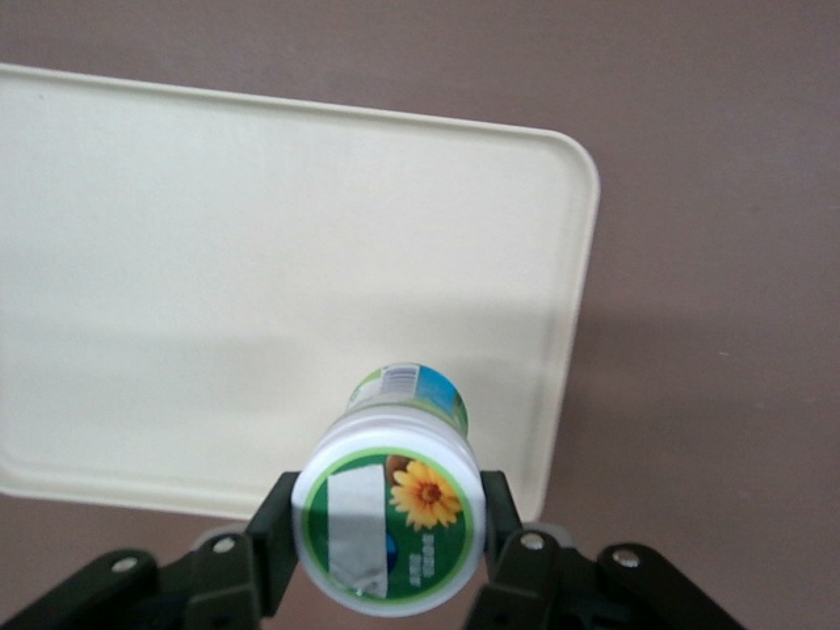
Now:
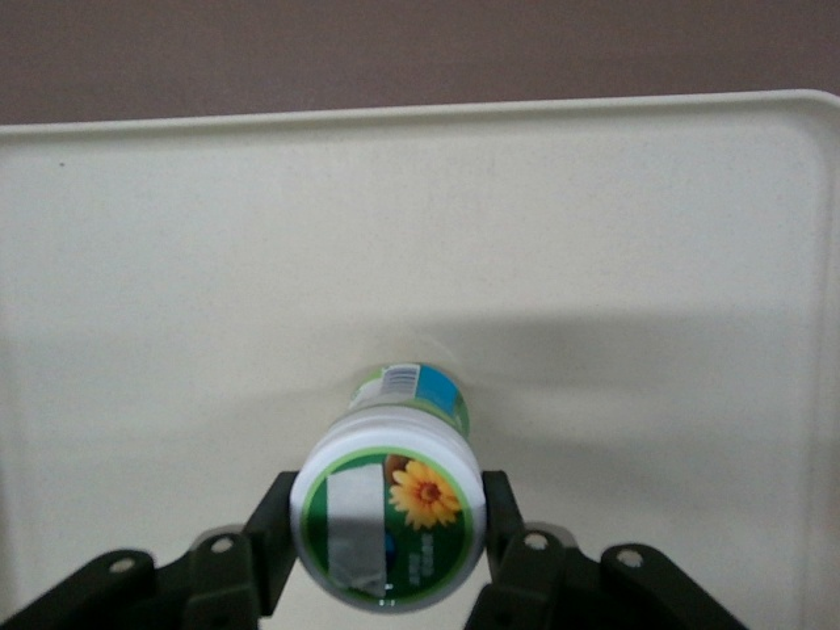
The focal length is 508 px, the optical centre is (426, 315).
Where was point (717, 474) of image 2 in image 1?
[468, 375]
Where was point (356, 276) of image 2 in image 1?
[241, 204]
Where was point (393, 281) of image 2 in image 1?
[266, 211]
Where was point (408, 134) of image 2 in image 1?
[287, 112]
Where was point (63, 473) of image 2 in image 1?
[21, 310]
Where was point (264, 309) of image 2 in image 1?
[175, 216]
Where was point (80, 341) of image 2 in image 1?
[42, 219]
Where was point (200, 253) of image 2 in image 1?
[134, 171]
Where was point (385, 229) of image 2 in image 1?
[264, 174]
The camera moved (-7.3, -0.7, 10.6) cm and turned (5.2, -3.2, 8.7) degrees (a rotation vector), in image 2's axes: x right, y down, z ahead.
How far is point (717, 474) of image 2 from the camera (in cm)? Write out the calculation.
Match in image 1: (468, 375)
Lens distortion: small
With the camera's turn undone = (468, 375) rotated by (-5.2, 3.2, -8.7) degrees = (510, 413)
Disparity in x = 510 - 717 = -207 px
Pixels from centre = 510 - 426 = 84 px
Depth = (focal length * move right - pixels from centre * move ahead) / disparity = (508 * (-7.3) - 84 * 10.6) / (-207) = (-3708.4 - 890.4) / (-207) = -4598.8 / (-207) = 22.2 cm
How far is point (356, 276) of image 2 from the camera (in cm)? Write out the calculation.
Match in image 1: (241, 204)
Lens distortion: small
With the camera's turn undone = (241, 204) rotated by (-5.2, 3.2, -8.7) degrees = (264, 279)
Disparity in x = 264 - 356 = -92 px
Pixels from centre = 264 - 426 = -162 px
Depth = (focal length * move right - pixels from centre * move ahead) / disparity = (508 * (-7.3) - (-162) * 10.6) / (-92) = (-3708.4 - (-1717.2)) / (-92) = -1991.2 / (-92) = 21.6 cm
